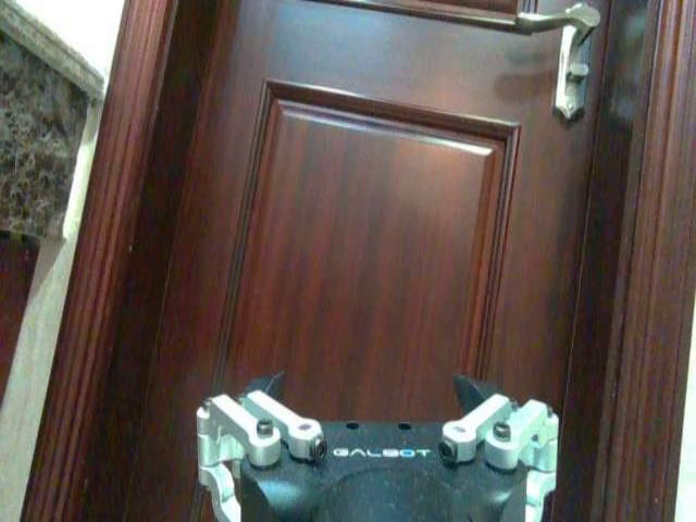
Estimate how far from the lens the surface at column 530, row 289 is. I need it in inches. about 21.6 inches
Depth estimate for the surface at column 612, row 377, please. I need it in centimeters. about 43.6 centimeters
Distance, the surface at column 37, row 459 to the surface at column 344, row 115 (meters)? about 0.594 meters
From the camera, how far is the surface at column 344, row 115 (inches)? about 23.8 inches
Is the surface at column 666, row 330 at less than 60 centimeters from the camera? yes
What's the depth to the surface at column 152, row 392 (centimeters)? about 59.5 centimeters
